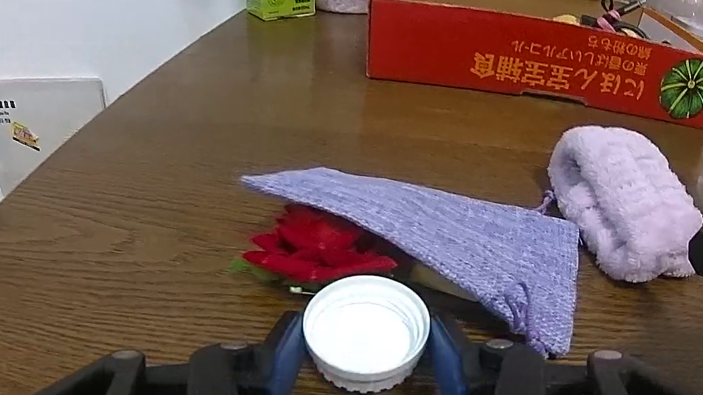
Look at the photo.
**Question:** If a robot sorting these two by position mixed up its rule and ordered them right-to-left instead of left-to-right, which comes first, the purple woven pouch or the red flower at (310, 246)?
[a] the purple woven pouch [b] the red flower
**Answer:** a

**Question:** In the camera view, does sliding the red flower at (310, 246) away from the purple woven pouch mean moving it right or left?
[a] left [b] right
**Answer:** a

